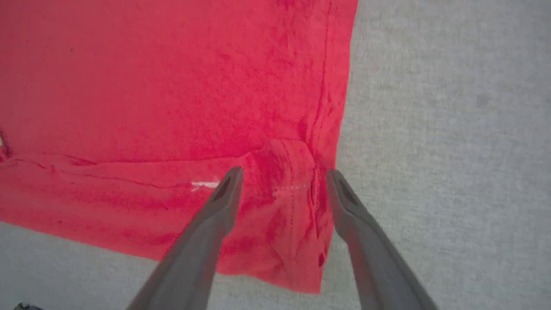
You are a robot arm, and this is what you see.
Query: Are the camera and the spot at pixel x=124, y=37 separated by more than 9.3 in? Reply YES or NO.
Result: NO
Query: 20 in: is the spot at pixel x=102, y=160 farther than that from the camera? Reply YES or NO.
Result: NO
Query: Let me know the depth of the spot at pixel x=40, y=98. Use inches. Just the number.
Result: 6.5
Query: I want to know how far the spot at pixel x=503, y=15 is from the spot at pixel x=283, y=292. Use inches. Just the number.
Result: 9.3
